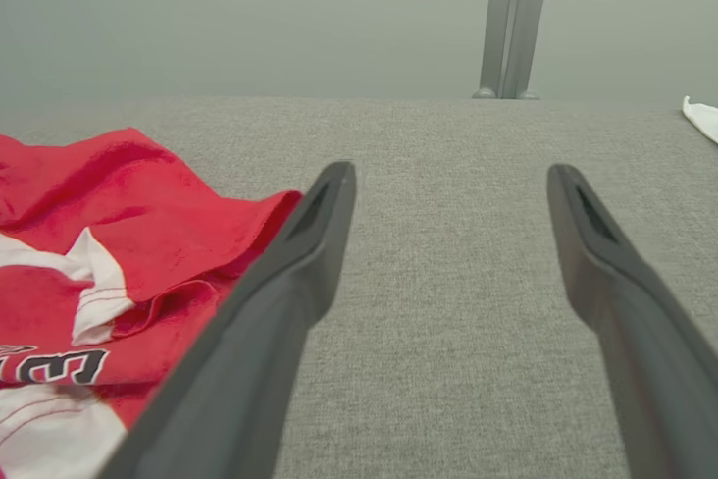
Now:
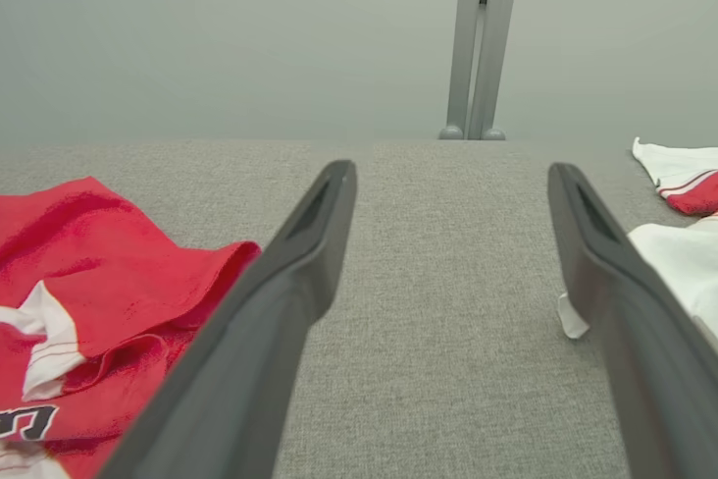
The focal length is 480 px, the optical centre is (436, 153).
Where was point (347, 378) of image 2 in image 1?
[397, 330]
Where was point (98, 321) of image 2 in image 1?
[145, 267]
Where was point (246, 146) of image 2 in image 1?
[283, 103]
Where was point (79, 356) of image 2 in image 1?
[128, 301]
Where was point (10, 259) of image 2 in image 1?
[55, 207]
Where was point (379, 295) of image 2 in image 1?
[425, 249]
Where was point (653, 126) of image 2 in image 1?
[696, 89]
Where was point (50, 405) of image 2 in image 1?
[100, 350]
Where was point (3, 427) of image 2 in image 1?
[53, 370]
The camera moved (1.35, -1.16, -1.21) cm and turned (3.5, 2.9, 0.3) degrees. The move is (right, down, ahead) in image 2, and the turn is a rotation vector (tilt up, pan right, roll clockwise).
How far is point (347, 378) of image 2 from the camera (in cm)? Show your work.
Match in image 1: (397, 330)
Lens distortion: small
With the camera's turn undone = (397, 330) rotated by (-3.5, -2.9, -0.3) degrees = (372, 365)
Parallax in x = 372 − 347 = 25 px
Pixels from centre = 372 − 436 = -64 px
Depth = (focal length × move right − pixels from centre × move ahead) / parallax = (480 × 1.35 − (-64) × (-1.21)) / 25 = (648 − 77.44) / 25 = 570.56 / 25 = 22.8 cm
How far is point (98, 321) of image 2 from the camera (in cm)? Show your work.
Match in image 1: (145, 267)
Lens distortion: too large to triangulate
Depth ≈ 20.8 cm
